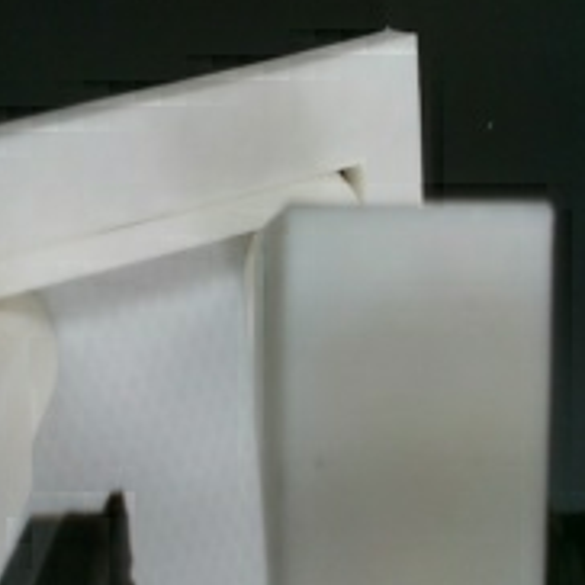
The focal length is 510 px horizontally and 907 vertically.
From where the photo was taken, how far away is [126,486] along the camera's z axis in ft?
0.67

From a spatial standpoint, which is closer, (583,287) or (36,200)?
(36,200)

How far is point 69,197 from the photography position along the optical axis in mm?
159

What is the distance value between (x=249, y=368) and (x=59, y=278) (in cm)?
7.4

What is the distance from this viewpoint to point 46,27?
0.574ft

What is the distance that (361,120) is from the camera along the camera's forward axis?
0.17 m

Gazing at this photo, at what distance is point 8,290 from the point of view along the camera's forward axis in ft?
0.53

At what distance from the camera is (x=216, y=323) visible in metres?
0.20

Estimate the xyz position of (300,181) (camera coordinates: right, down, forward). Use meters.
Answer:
(0.003, -0.021, 0.168)

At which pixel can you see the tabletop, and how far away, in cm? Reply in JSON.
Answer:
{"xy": [155, 216], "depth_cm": 16.4}

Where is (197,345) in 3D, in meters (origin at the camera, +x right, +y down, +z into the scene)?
(-0.037, 0.012, 0.200)

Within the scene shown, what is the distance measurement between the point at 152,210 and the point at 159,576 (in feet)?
0.32

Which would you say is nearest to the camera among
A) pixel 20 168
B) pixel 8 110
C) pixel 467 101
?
pixel 20 168

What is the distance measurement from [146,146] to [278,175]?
0.138 feet

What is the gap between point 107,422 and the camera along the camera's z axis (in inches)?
7.86

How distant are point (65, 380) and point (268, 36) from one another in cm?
10.6

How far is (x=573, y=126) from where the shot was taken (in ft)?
0.69

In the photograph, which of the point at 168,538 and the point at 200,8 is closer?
the point at 200,8
